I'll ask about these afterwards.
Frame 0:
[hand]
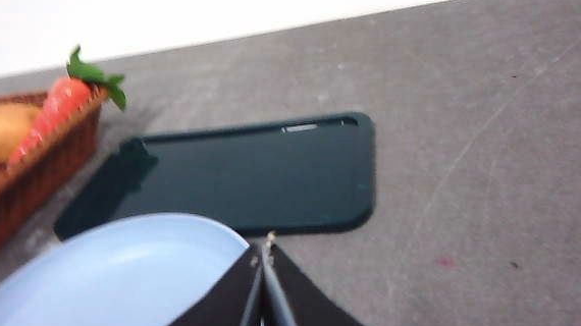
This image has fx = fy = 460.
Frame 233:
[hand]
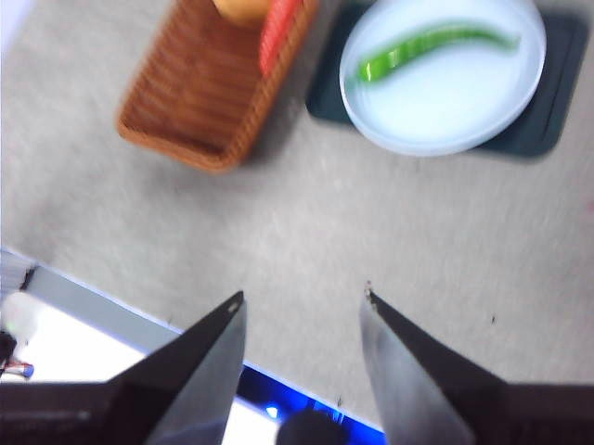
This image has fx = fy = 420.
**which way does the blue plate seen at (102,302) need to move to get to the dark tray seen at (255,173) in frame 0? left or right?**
right

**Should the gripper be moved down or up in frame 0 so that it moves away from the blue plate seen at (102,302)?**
up

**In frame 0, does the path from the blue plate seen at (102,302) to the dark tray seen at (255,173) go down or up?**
up

